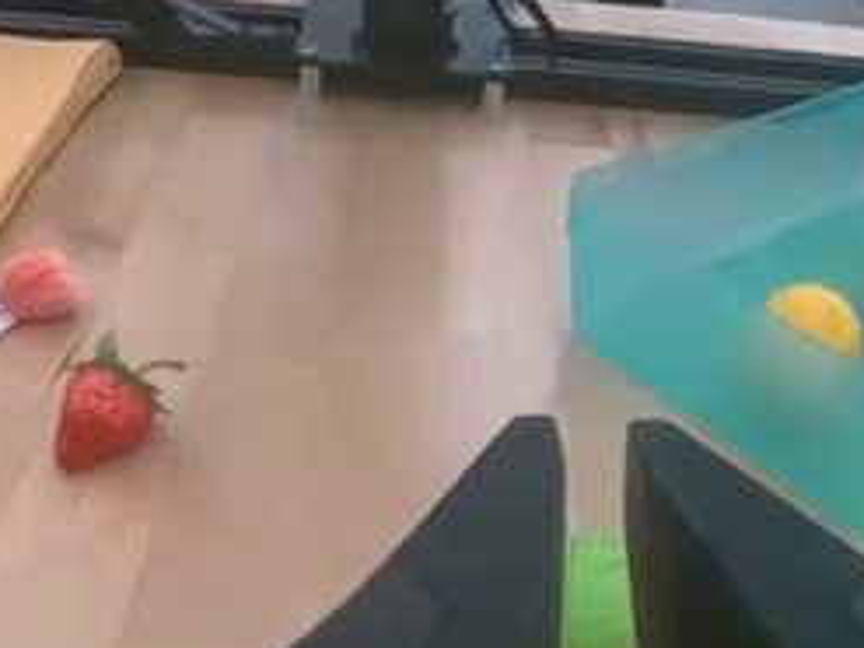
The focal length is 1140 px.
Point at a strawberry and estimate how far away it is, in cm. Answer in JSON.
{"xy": [110, 404], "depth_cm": 38.3}
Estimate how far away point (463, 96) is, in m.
0.683
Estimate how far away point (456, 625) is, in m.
0.067
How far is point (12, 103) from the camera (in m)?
0.572
